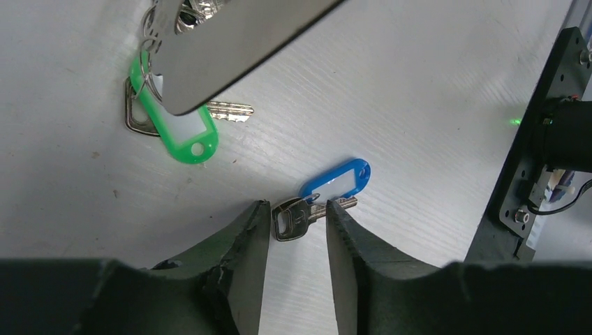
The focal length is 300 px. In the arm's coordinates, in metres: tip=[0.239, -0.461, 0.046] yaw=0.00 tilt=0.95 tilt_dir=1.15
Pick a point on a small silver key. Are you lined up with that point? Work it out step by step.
Small silver key: at (294, 213)
Going straight down, the gripper lands at: (291, 204)
Error right in the image ≈ 0.001 m
Error up in the image ≈ -0.005 m
Image right, in the arm's axes = (cos(yaw), sin(yaw)) = (cos(0.00), sin(0.00)) = (1.000, 0.000)
Image up, in the arm's axes = (-sin(yaw), cos(yaw)) = (0.000, 1.000)
Move = error right × image right + error up × image up = 0.001 × (1.000, 0.000) + (-0.005) × (0.000, 1.000) = (0.001, -0.005) m
New position = tip + move = (0.239, -0.461) + (0.001, -0.005) = (0.240, -0.466) m
Distance to move = √(0.001² + (-0.005)²) = 0.005 m
Lined up (within 0.02 m)? 0.005 < 0.02, so yes
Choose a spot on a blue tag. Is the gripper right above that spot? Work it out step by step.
Blue tag: at (342, 181)
Going straight down, the gripper lands at: (291, 204)
Error right in the image ≈ 0.035 m
Error up in the image ≈ 0.010 m
Image right, in the arm's axes = (cos(yaw), sin(yaw)) = (cos(0.00), sin(0.00)) = (1.000, 0.000)
Image up, in the arm's axes = (-sin(yaw), cos(yaw)) = (0.000, 1.000)
Move = error right × image right + error up × image up = 0.035 × (1.000, 0.000) + 0.010 × (0.000, 1.000) = (0.035, 0.010) m
New position = tip + move = (0.239, -0.461) + (0.035, 0.010) = (0.274, -0.451) m
Distance to move = √(0.035² + 0.010²) = 0.036 m
Lined up (within 0.02 m)? 0.036 ≥ 0.02, so no
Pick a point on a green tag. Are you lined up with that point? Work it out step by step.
Green tag: at (188, 132)
Going straight down, the gripper lands at: (291, 204)
Error right in the image ≈ -0.052 m
Error up in the image ≈ 0.033 m
Image right, in the arm's axes = (cos(yaw), sin(yaw)) = (cos(0.00), sin(0.00)) = (1.000, 0.000)
Image up, in the arm's axes = (-sin(yaw), cos(yaw)) = (0.000, 1.000)
Move = error right × image right + error up × image up = -0.052 × (1.000, 0.000) + 0.033 × (0.000, 1.000) = (-0.052, 0.033) m
New position = tip + move = (0.239, -0.461) + (-0.052, 0.033) = (0.187, -0.428) m
Distance to move = √((-0.052)² + 0.033²) = 0.062 m
Lined up (within 0.02 m)? 0.062 ≥ 0.02, so no
